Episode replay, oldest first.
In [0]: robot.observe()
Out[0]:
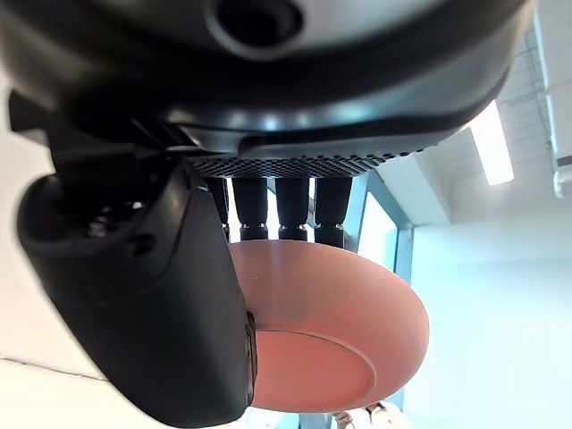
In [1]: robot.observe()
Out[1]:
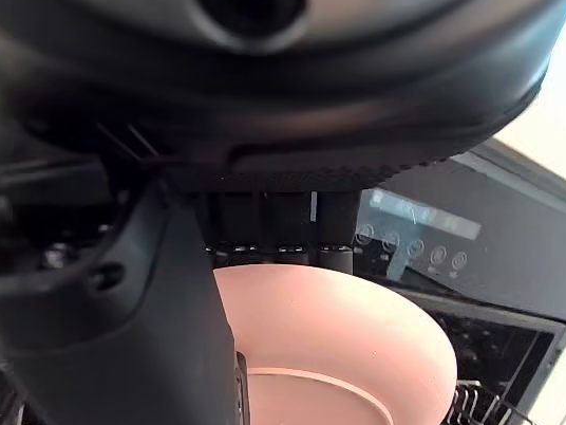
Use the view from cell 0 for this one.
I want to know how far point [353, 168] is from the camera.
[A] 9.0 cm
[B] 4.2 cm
[A] 9.0 cm
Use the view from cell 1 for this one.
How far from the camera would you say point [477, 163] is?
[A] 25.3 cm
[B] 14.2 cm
[A] 25.3 cm
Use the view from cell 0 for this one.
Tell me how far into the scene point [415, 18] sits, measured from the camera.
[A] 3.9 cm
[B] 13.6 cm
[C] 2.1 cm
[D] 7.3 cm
[A] 3.9 cm
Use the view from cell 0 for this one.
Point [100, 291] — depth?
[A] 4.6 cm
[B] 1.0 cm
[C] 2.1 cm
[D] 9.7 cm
[A] 4.6 cm
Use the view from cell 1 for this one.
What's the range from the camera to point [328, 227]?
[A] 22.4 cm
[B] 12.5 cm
[B] 12.5 cm
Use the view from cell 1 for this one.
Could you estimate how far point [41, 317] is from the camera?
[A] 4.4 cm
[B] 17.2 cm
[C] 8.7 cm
[A] 4.4 cm
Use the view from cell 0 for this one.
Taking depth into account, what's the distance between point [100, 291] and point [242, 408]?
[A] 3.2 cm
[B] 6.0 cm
[B] 6.0 cm
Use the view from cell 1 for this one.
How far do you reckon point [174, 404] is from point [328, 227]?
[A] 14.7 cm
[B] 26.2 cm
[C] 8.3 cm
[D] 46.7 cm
[C] 8.3 cm
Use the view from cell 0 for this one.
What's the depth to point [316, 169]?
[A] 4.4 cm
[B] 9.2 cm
[B] 9.2 cm
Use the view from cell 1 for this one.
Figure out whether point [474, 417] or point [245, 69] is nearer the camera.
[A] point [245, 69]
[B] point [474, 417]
[A] point [245, 69]
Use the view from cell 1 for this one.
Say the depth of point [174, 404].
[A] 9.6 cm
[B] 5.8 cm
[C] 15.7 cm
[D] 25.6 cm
[B] 5.8 cm
